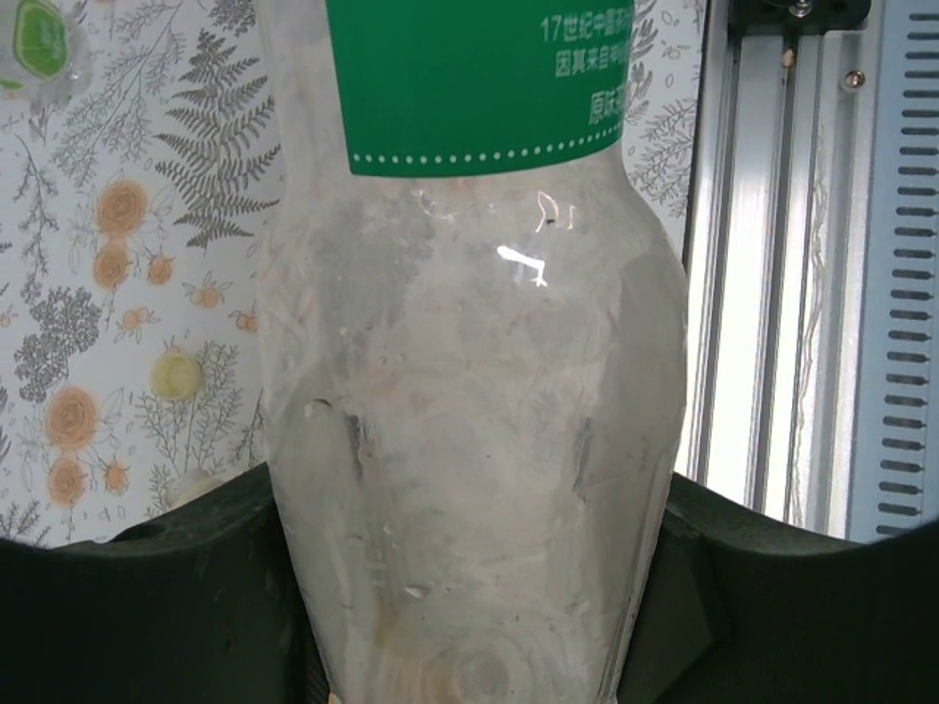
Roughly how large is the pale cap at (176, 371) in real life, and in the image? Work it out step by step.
Physical size ≈ 3.3 cm
Edges: (176, 349), (176, 401)
Apparent size = 401 - 349 = 52 px
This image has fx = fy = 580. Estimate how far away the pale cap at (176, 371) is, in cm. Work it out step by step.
Distance from the camera = focal length * physical size / apparent size = 580 * 3.3 / 52 = 36.8 cm
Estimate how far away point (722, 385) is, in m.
0.309
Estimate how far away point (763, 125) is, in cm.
32.0
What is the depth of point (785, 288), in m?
0.308
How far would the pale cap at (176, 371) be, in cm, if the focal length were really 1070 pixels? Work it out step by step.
Distance from the camera = focal length * physical size / apparent size = 1070 * 3.3 / 52 = 67.9 cm
